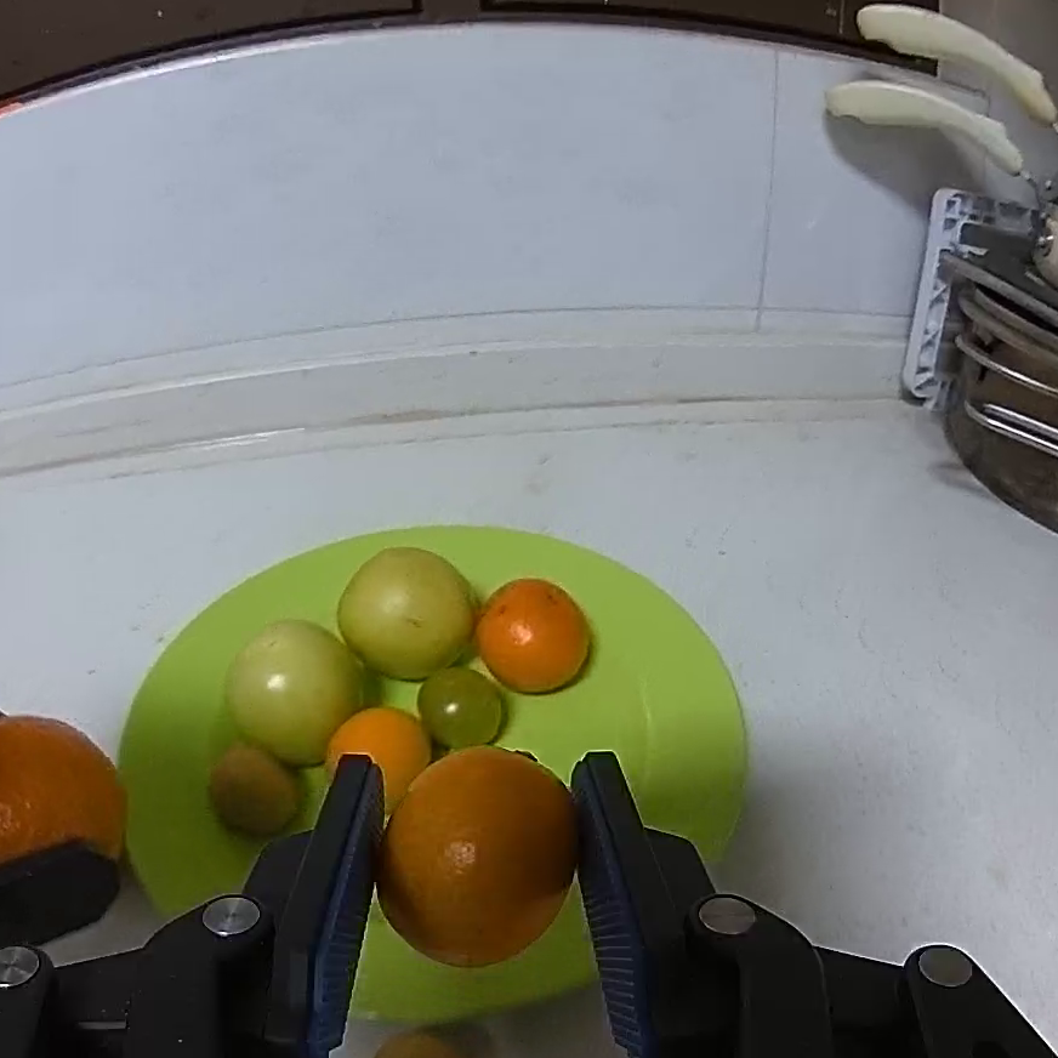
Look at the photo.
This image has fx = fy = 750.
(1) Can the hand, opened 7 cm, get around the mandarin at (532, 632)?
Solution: Yes.
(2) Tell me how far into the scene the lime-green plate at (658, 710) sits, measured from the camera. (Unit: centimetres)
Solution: 25.4 cm.
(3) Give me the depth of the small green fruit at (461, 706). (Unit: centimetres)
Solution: 24.4 cm.
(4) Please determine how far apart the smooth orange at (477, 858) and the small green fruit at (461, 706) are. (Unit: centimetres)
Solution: 14.7 cm.
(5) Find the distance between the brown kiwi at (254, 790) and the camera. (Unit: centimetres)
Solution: 21.9 cm.
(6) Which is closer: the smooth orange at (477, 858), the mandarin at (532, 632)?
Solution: The smooth orange.
